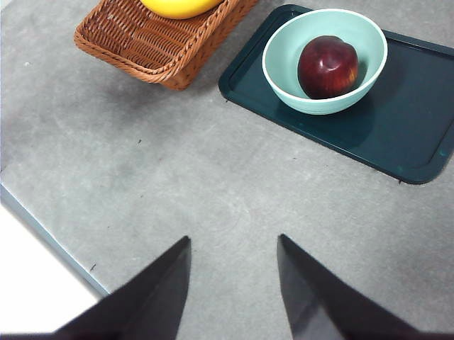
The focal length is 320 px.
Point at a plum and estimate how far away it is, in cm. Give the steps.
Location: (328, 67)
Edge pixels: (297, 67), (357, 67)
Size in the image = 357 - 297 = 60 px
Real size ~ 6.0 cm
Distance from the camera = focal length * real size / size in the image = 320 * 6.0 / 60 = 32.0 cm
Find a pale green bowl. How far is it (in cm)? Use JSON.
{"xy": [284, 71], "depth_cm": 36.4}
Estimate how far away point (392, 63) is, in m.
0.362
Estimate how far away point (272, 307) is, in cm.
28.9
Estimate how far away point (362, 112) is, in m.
0.346
